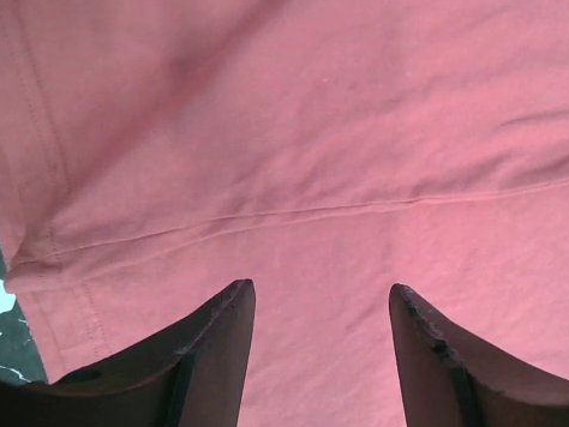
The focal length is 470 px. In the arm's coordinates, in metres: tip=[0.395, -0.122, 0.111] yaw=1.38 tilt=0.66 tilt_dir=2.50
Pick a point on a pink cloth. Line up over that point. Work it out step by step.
Pink cloth: pixel (331, 120)
Going straight down, the gripper lands at: (262, 217)
Offset right in the picture ≈ 0.035 m
Offset up in the picture ≈ 0.049 m
Picture right, in the arm's axes = (cos(yaw), sin(yaw)) = (cos(1.38), sin(1.38)) = (0.190, 0.982)
Picture up, in the arm's axes = (-sin(yaw), cos(yaw)) = (-0.982, 0.190)
Move = offset right × picture right + offset up × picture up = 0.035 × (0.190, 0.982) + 0.049 × (-0.982, 0.190) = (-0.041, 0.044) m
Target = tip + move = (0.395, -0.122) + (-0.041, 0.044) = (0.354, -0.078) m
Distance to move = √((-0.041)² + 0.044²) = 0.060 m
Lined up before moving (within 0.02 m)? 0.060 ≥ 0.02, so no
